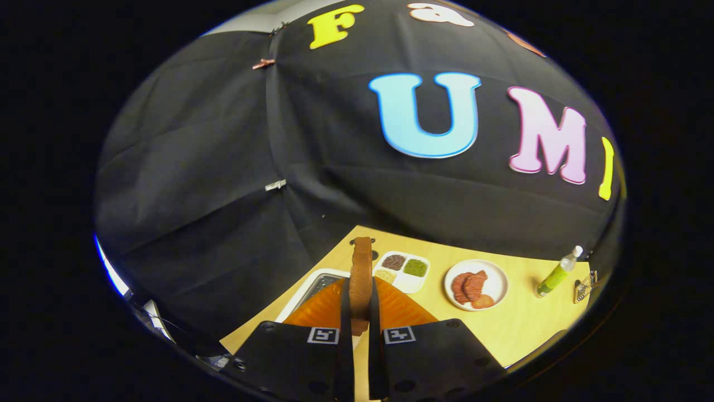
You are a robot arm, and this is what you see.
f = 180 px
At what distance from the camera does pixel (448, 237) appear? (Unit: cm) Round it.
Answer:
63 centimetres
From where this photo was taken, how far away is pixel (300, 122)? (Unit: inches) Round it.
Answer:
27 inches
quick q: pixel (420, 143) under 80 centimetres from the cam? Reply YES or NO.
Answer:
YES
